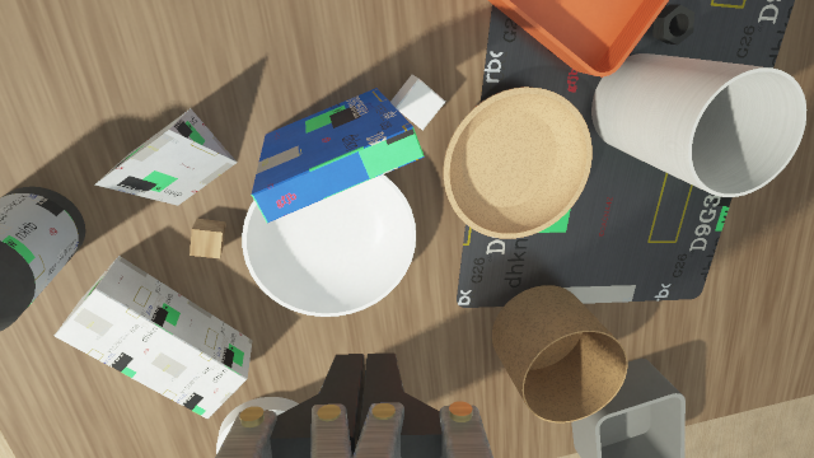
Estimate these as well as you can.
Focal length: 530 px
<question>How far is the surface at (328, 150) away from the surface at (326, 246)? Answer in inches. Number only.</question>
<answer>6.2</answer>
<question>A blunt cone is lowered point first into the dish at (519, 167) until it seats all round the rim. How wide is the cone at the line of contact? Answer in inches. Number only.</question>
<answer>4.5</answer>
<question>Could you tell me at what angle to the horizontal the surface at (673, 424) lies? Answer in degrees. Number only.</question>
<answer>90</answer>
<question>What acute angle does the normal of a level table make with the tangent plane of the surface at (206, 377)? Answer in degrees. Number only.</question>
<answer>90</answer>
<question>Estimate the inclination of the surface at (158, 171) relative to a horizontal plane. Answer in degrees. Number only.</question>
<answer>55</answer>
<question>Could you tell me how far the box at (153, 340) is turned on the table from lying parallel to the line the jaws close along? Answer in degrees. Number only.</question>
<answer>46</answer>
